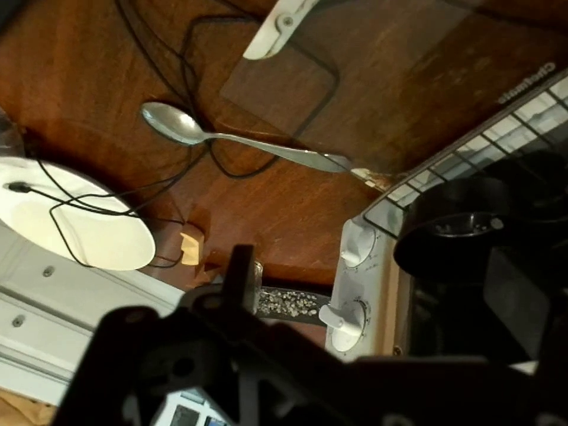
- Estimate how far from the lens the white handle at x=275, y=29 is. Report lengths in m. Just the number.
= 0.27
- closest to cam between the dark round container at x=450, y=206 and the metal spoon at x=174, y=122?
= dark round container
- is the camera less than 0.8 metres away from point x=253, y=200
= yes
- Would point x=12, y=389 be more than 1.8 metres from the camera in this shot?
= no
